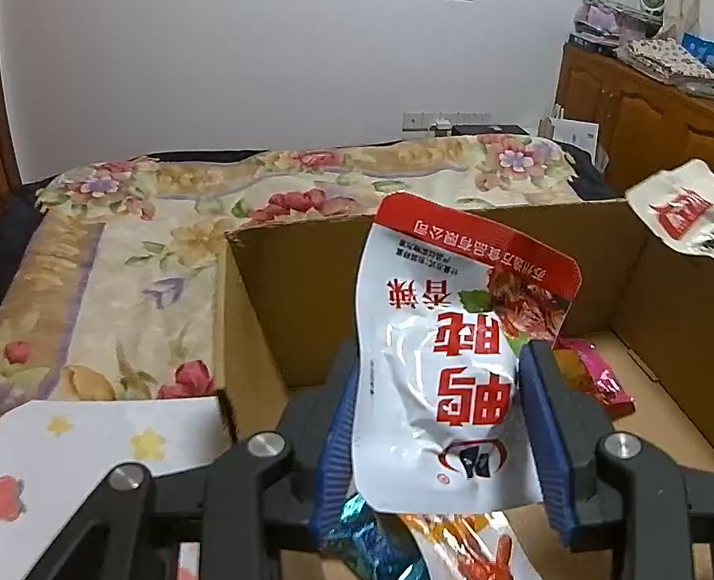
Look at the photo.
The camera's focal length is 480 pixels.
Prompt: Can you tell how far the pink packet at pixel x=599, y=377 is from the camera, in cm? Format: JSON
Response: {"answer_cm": 31.6}

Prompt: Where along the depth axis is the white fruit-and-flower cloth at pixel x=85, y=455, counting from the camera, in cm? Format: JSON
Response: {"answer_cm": 26.8}

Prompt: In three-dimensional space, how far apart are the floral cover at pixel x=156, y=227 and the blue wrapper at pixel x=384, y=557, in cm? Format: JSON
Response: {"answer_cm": 89.5}

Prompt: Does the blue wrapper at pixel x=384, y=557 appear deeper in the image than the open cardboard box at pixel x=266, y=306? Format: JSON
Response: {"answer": false}

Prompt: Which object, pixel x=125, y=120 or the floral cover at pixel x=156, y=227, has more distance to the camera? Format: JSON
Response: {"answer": "pixel x=125, y=120"}

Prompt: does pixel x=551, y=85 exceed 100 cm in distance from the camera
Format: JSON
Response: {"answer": true}

